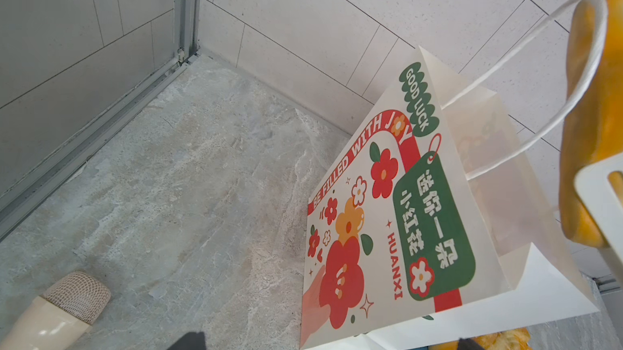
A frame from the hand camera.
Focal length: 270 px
- The beige toy microphone: how far in front of the fingers, along the direction the hand points? I need it in centimeters. Digits only.
= 9.8
- From the wrist camera, does the beige toy microphone show up left or right of the gripper?
= left
